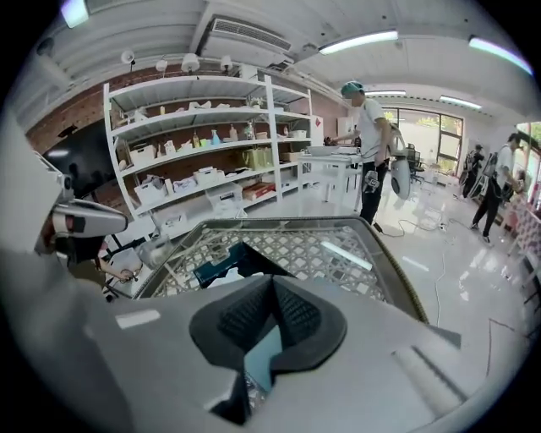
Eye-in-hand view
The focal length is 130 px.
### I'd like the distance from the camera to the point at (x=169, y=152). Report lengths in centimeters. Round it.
Its depth is about 105 cm.

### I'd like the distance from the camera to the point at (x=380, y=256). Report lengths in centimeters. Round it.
Its depth is about 26 cm.

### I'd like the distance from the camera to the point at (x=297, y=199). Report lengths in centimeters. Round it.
Its depth is about 223 cm.

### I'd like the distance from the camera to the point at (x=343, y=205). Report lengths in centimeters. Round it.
Its depth is about 183 cm.

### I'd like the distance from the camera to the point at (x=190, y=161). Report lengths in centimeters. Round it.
Its depth is about 168 cm.

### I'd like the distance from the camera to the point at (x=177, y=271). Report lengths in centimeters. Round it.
Its depth is about 28 cm.

